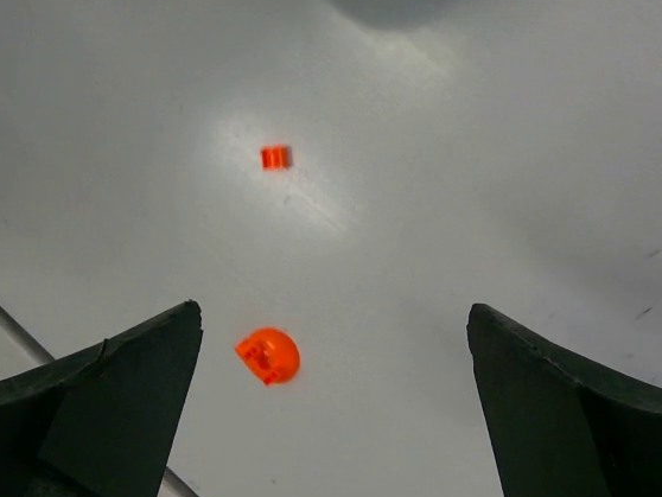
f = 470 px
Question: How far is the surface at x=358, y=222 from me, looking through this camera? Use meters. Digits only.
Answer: 0.32

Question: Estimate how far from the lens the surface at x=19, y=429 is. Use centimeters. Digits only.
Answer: 7

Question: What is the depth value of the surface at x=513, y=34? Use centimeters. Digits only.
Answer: 27

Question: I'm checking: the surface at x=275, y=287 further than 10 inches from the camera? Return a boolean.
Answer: true

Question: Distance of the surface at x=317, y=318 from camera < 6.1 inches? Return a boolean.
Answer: false

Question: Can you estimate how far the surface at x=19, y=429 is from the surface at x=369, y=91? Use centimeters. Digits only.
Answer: 27

